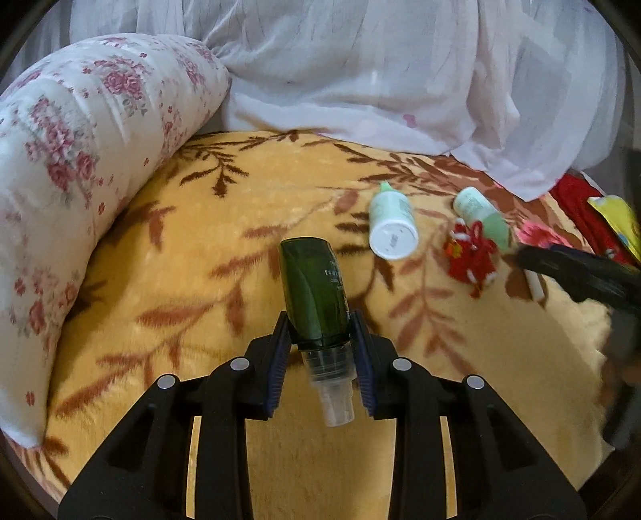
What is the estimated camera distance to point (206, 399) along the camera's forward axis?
59mm

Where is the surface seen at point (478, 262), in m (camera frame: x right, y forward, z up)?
(0.155, 0.211, -0.003)

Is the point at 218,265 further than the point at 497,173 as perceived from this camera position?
No

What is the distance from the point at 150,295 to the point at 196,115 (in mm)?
308

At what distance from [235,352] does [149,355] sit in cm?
6.6

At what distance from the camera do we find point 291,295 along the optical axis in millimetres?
115

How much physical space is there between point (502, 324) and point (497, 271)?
8.0 centimetres

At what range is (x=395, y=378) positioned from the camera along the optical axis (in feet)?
0.236

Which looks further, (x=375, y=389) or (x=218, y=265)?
(x=218, y=265)

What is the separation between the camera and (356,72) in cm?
37.7

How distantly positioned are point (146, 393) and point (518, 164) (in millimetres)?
679

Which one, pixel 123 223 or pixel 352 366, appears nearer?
pixel 352 366

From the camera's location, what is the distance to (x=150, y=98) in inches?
7.22

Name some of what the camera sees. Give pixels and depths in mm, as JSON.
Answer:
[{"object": "dark green bottle", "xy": [315, 294], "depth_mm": 111}, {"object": "yellow blanket", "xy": [192, 256], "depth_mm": 209}]

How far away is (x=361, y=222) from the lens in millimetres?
270

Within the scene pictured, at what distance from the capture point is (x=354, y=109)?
0.433m

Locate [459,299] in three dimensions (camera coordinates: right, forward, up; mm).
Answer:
(135, 214, -39)

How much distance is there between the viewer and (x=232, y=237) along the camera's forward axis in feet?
0.755
